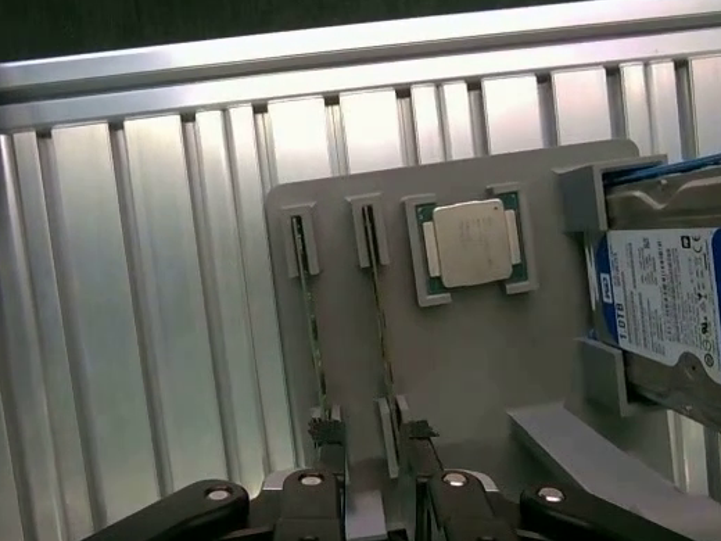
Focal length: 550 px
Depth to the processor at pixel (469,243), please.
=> 0.287 m
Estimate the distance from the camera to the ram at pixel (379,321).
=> 0.296 m
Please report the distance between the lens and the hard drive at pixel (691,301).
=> 0.215 m
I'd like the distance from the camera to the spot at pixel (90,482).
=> 0.305 m
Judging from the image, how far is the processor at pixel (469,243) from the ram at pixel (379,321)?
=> 0.063 m
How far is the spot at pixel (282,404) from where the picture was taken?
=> 0.309 m
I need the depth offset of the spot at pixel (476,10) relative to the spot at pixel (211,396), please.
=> 0.851 m
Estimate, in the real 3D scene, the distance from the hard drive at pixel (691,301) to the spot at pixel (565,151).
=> 0.119 m
